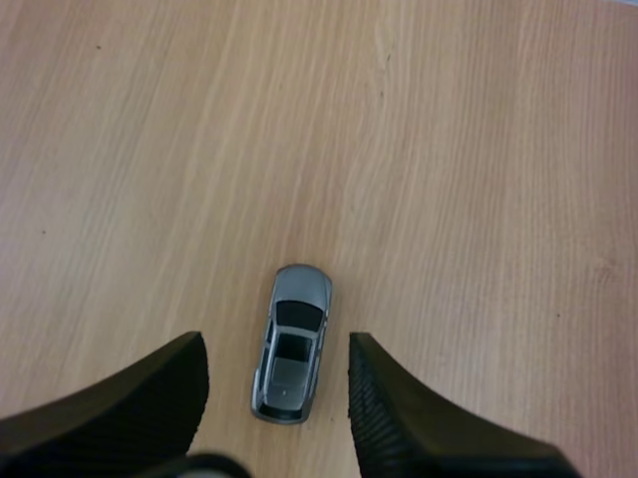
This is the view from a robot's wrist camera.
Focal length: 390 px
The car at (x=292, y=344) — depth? 15.7 cm
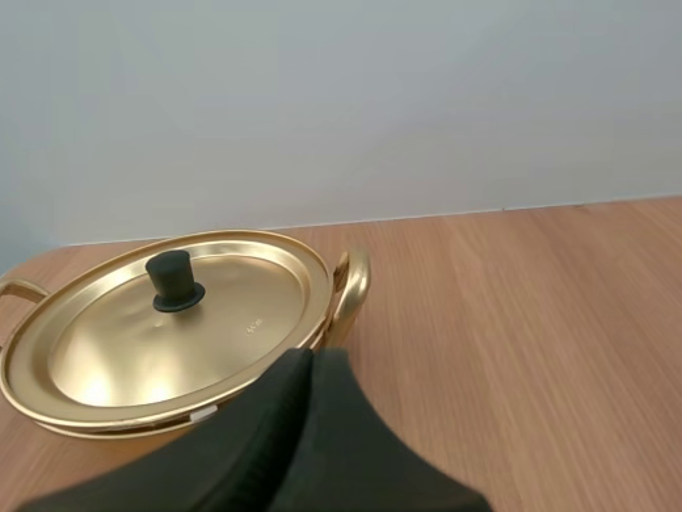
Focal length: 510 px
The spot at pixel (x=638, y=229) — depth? 43.0 cm
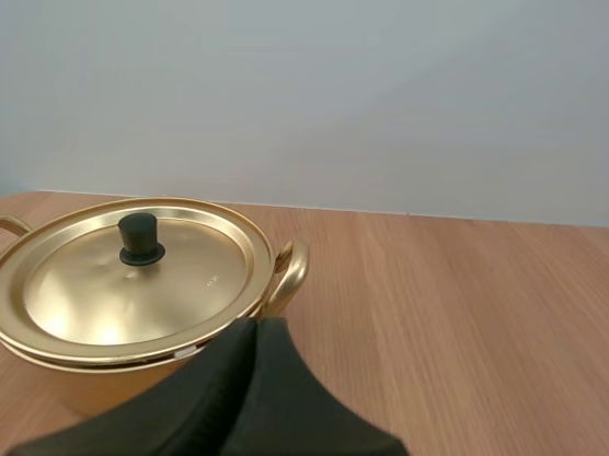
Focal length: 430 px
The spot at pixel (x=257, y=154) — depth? 47.3 cm
